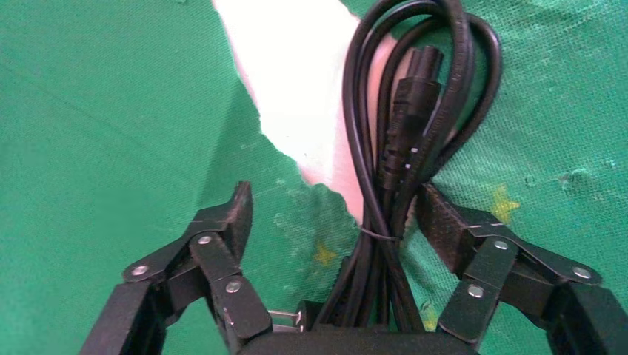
Which is closer to where the photo was taken from, the surface at (x=288, y=105) or the surface at (x=444, y=52)?
the surface at (x=444, y=52)
At what distance from the camera does the surface at (x=522, y=107) appear? Round it.
14 cm
I need to know which is nearer the camera, the surface at (x=89, y=105) or the surface at (x=386, y=51).
the surface at (x=386, y=51)
i need the depth for the surface at (x=142, y=71)
Round it.
19 cm
Straight-line distance, the surface at (x=386, y=51) to the surface at (x=161, y=263)? Round it.
13 cm
What's the distance to the surface at (x=161, y=263) from the camera position? Round it.
10 cm
